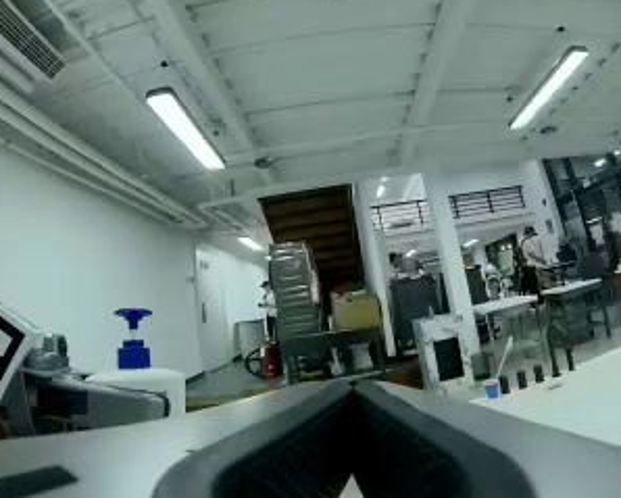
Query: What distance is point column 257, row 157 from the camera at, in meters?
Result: 3.207 meters, roughly.
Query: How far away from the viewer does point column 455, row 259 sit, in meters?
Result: Maybe 3.527 meters.
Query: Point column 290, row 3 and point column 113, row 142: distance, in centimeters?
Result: Looks like 228.6 centimeters.
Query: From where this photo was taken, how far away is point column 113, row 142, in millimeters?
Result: That's 2888 millimeters.
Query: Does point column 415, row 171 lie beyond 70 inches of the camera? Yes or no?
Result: yes
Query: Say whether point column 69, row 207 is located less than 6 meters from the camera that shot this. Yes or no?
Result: yes
